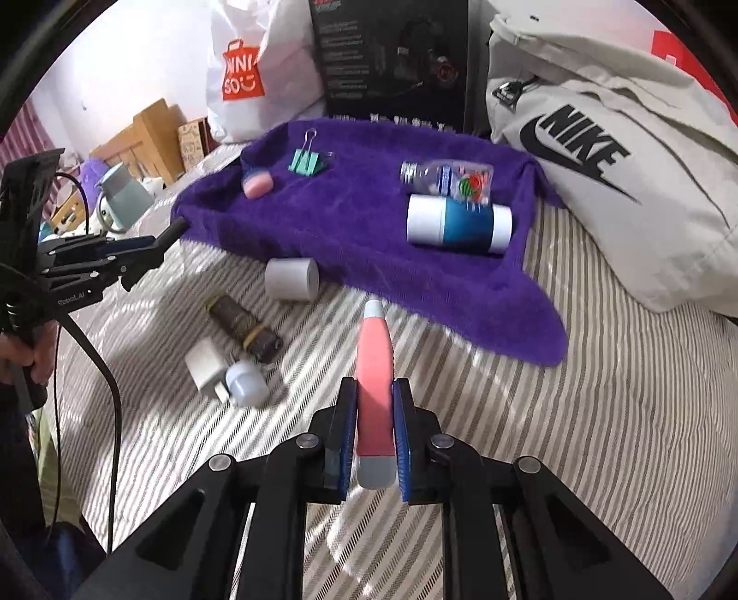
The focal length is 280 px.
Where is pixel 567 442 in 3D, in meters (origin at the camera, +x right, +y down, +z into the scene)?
(0.116, 0.077, 0.130)

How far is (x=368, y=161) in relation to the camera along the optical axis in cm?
29.1

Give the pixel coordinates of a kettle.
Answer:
(122, 194)

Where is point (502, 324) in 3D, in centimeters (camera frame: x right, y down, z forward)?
(7.2, 0.6, 15.0)

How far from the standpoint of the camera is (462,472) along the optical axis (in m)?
0.07

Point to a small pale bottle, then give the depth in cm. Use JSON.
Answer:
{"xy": [247, 383], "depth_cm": 15.3}

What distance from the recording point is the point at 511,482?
0.06 metres

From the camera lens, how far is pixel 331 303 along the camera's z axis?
0.651 feet

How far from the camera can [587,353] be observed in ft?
0.52

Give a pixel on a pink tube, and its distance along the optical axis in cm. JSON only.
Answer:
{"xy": [375, 365], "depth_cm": 12.3}

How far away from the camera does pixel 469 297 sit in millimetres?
149

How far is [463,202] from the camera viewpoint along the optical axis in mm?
187

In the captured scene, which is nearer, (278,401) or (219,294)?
(278,401)

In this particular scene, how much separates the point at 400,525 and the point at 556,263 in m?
0.22

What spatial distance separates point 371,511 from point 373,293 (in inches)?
5.44

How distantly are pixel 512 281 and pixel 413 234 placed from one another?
80mm

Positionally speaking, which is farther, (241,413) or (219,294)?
(219,294)

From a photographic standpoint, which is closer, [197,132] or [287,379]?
[287,379]

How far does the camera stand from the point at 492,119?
264 mm

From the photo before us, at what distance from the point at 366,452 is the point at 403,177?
217 millimetres
